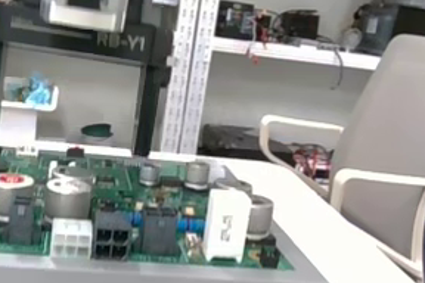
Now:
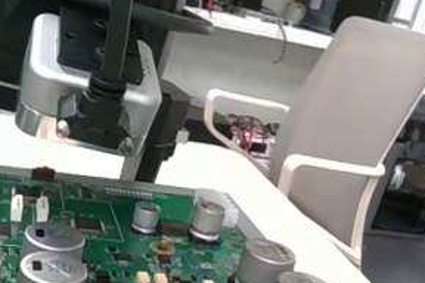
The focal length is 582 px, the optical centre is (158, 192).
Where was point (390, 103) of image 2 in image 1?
out of view
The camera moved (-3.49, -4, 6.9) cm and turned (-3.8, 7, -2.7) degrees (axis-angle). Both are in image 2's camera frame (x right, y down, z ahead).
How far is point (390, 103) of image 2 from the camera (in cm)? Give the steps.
Match in image 1: out of view, so can't triangulate
Estimated depth: about 131.4 cm
